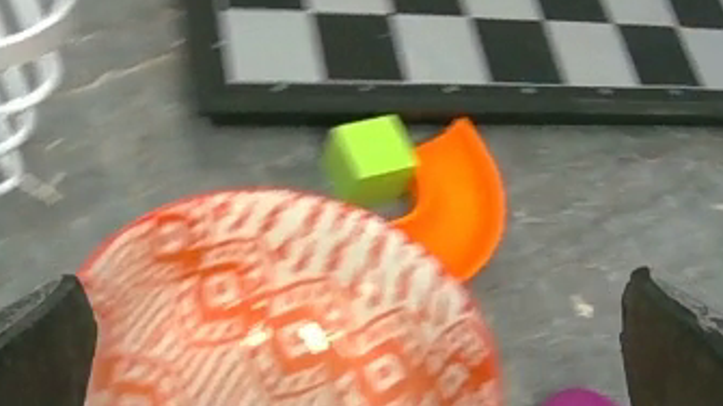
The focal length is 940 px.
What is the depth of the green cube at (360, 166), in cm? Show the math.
Real size ~ 3.5 cm
Edges: (326, 174), (414, 155)
Size in the image = sqrt((414 - 326)**2 + (174 - 155)**2) = 90 px
Distance = focal length * real size / size in the image = 940 * 3.5 / 90 = 36.6 cm
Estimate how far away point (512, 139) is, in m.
0.397
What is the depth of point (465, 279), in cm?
35.4
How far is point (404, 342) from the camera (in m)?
0.279
